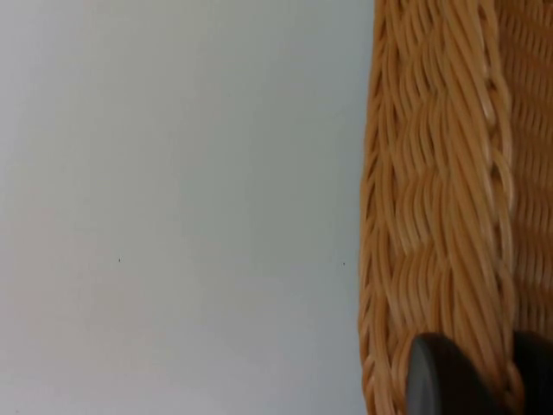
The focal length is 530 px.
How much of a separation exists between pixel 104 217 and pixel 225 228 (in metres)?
0.06

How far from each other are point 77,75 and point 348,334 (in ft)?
0.64

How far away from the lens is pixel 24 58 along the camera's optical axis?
23.7 cm

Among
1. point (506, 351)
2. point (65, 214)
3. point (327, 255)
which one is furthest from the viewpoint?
point (327, 255)

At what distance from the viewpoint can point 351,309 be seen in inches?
12.10

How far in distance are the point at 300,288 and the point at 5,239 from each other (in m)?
0.15

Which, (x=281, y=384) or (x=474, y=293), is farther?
(x=281, y=384)

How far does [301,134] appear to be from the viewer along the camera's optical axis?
31.2 cm

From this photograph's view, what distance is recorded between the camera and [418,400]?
0.11m

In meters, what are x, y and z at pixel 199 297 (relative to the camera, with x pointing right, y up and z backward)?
(-0.040, -0.040, -0.261)

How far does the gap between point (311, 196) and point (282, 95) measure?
0.06 metres

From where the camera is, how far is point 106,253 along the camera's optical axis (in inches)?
9.49

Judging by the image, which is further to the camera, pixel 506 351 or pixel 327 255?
pixel 327 255

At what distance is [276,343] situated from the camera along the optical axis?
279mm

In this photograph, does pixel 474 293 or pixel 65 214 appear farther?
pixel 65 214

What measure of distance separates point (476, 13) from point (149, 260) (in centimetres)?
17.5

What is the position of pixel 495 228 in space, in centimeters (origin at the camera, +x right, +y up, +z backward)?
(4.8, -0.3, -12.0)

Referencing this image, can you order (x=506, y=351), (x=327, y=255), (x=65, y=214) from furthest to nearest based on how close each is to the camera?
(x=327, y=255)
(x=65, y=214)
(x=506, y=351)

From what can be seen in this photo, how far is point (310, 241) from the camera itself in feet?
0.99

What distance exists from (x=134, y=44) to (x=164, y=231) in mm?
95

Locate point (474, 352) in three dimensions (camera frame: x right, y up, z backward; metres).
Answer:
(0.040, -0.028, -0.110)

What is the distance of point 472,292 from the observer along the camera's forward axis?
11.6 centimetres

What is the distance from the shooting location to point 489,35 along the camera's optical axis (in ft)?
0.45
